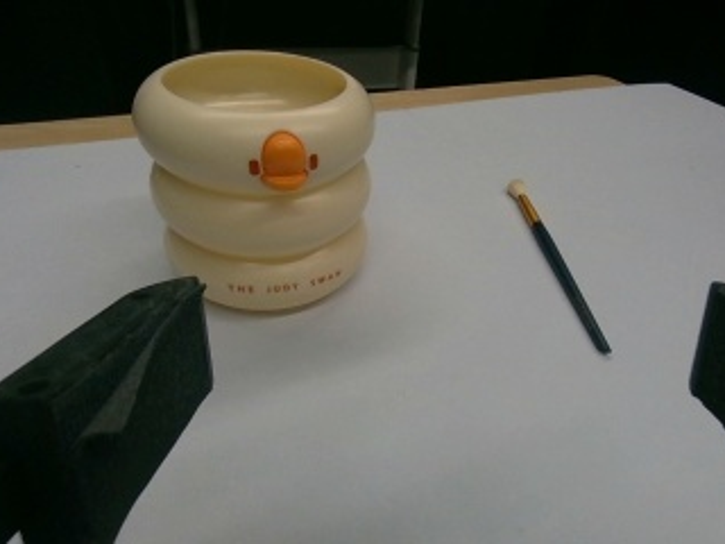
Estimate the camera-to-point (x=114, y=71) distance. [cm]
Approximately 142.6 cm.

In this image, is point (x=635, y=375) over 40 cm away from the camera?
No.

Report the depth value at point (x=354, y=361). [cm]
About 22.4 cm.

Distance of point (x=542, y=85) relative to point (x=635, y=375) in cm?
I get 50.8 cm.

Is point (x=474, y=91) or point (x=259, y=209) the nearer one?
Looks like point (x=259, y=209).

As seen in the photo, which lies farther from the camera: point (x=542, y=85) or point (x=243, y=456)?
Point (x=542, y=85) is deeper.

